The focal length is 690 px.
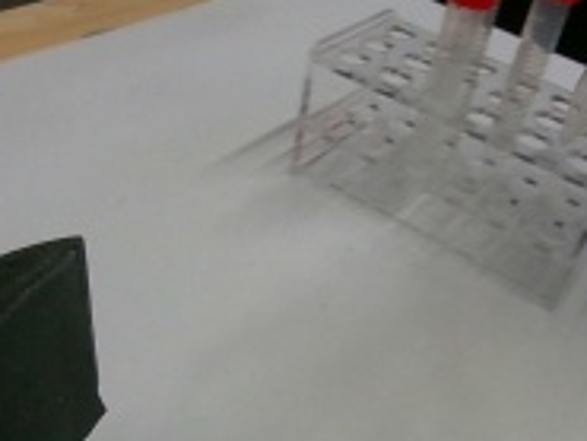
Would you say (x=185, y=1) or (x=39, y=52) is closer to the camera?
(x=39, y=52)

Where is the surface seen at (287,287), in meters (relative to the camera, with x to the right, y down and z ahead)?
(-0.002, 0.030, 0.308)

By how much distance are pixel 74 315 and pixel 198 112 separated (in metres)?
0.335

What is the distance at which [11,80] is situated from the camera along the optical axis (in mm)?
411

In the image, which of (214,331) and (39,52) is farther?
(39,52)

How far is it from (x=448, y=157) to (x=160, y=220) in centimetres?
13.9

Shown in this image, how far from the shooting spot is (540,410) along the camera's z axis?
0.885 feet

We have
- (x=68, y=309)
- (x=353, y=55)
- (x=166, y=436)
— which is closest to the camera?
(x=68, y=309)

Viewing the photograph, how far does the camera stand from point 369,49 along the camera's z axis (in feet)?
1.148

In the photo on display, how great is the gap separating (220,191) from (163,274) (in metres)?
0.067

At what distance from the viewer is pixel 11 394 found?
74 mm

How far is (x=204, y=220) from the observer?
337 mm

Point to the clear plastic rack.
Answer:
(464, 163)

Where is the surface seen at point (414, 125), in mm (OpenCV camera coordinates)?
(58, -45, 326)

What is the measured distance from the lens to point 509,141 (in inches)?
11.99

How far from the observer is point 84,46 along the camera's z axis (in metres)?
0.455

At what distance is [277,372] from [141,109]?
0.659ft

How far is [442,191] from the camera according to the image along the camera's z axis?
33.2 cm
